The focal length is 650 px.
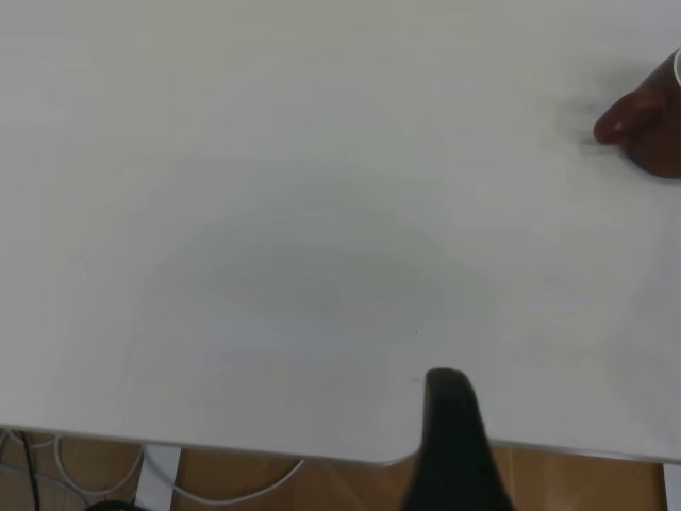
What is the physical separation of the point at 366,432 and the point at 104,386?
16.4 cm

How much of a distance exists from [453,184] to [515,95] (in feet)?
0.312

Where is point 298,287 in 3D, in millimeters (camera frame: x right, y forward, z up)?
(-33, 441, -17)

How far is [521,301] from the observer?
44.7cm

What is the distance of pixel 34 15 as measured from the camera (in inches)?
19.71

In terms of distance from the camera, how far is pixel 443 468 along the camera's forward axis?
92 mm

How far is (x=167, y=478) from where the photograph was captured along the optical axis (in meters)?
1.023

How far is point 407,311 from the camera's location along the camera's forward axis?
44.0 centimetres

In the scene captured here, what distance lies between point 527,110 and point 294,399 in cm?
28.1

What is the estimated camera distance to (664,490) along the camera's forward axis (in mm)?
1015

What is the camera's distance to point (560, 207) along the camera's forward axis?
0.475 m

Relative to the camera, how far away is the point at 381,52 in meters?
0.515

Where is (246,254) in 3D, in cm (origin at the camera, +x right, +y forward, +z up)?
(-6.9, 44.6, 0.6)

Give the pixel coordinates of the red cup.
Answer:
(650, 134)

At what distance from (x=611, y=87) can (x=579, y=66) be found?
0.030m
